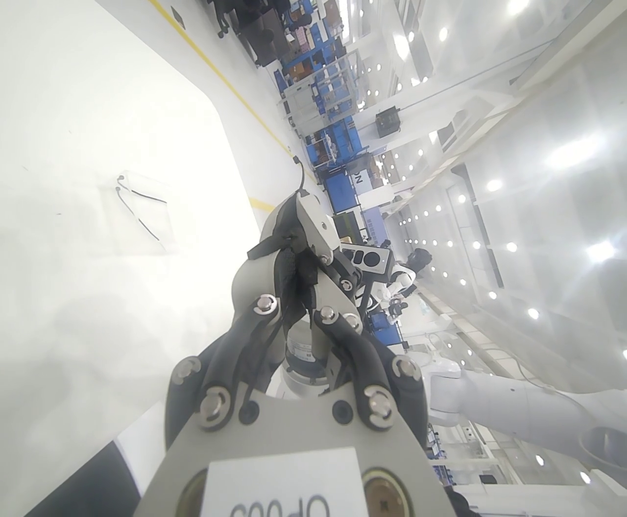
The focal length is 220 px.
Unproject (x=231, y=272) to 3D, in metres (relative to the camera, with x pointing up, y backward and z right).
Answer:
(-0.035, -0.475, -0.152)

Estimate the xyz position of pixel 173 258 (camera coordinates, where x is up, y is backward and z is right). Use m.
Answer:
(-0.002, -0.348, -0.204)

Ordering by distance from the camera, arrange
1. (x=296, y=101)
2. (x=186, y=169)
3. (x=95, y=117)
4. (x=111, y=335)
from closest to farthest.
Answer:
1. (x=111, y=335)
2. (x=95, y=117)
3. (x=186, y=169)
4. (x=296, y=101)

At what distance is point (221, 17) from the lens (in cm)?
264.0

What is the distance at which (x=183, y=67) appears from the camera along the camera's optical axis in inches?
70.32

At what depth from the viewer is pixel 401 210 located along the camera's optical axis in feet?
32.369

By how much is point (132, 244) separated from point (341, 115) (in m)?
6.379

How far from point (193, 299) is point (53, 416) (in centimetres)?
18.9

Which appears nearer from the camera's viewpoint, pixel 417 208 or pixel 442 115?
pixel 442 115

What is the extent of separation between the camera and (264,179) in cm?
262.9

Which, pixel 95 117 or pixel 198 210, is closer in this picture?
pixel 95 117

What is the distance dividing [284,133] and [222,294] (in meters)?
4.556

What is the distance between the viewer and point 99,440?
210 millimetres

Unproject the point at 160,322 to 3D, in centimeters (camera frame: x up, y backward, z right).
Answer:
(-9.0, -30.0, -19.3)

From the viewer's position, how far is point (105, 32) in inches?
13.52

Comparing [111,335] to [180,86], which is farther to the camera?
[180,86]

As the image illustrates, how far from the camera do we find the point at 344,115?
18.045ft

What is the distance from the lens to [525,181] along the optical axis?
643.3 centimetres

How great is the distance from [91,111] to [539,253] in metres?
9.710

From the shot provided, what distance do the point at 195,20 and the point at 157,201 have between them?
3.125m

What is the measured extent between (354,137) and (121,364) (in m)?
7.044

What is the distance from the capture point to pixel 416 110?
5.902m

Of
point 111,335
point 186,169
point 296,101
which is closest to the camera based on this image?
point 111,335
